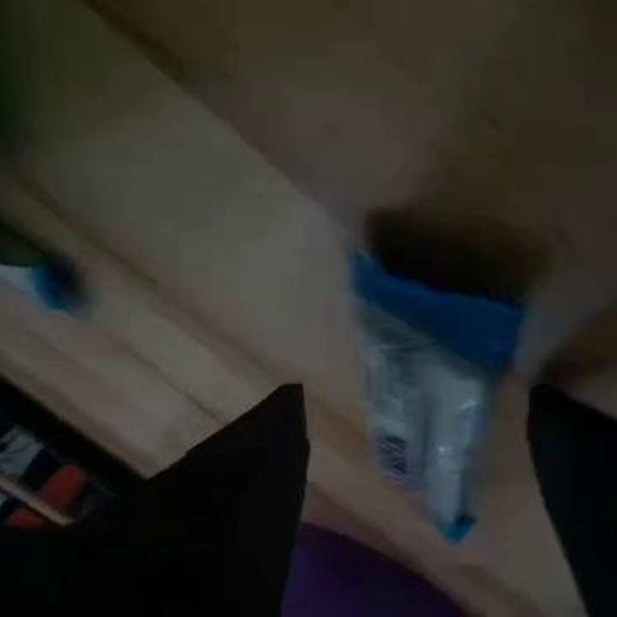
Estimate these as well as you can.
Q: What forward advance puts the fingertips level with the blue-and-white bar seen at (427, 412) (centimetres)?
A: 0.7 cm.
